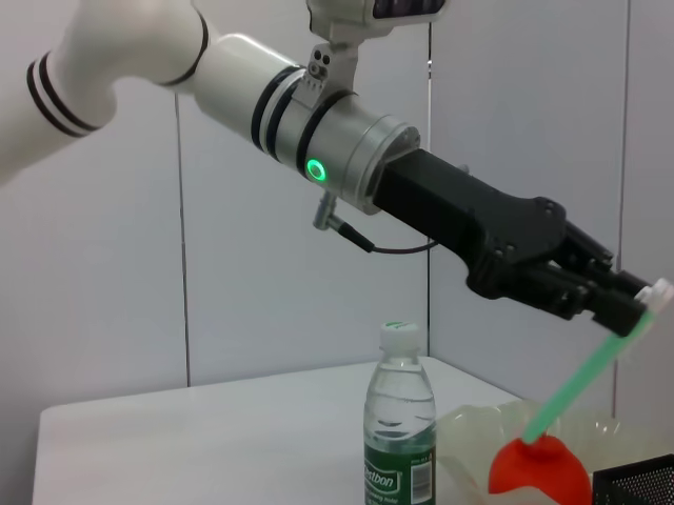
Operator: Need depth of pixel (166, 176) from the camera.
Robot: roughly 0.903 metres
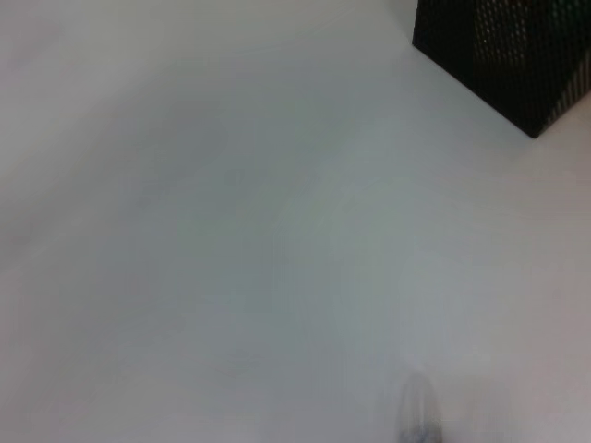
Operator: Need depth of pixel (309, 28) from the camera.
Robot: roughly 0.268 metres
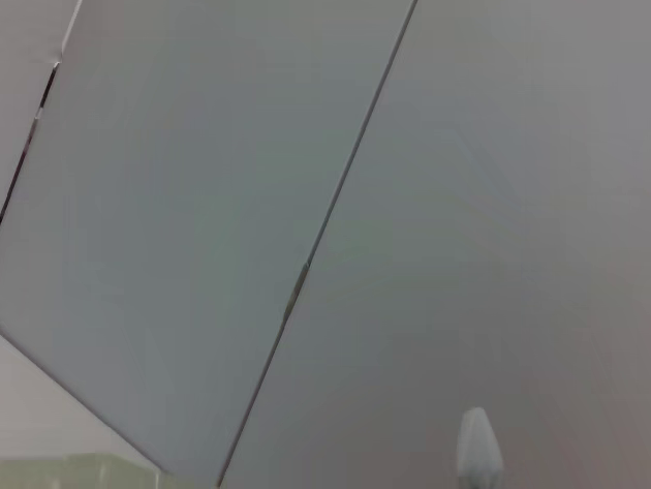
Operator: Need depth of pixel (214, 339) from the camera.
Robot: roughly 0.531 metres
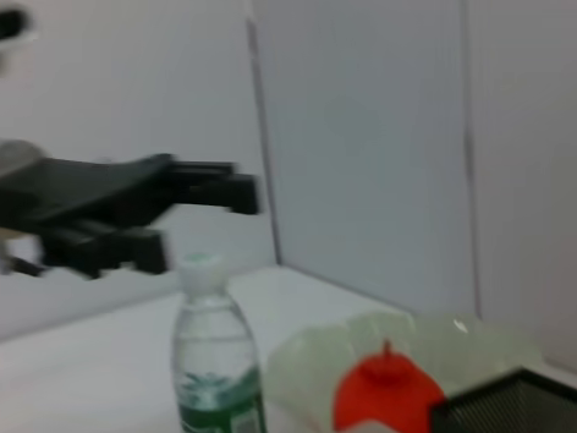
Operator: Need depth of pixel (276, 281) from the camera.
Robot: roughly 1.002 metres
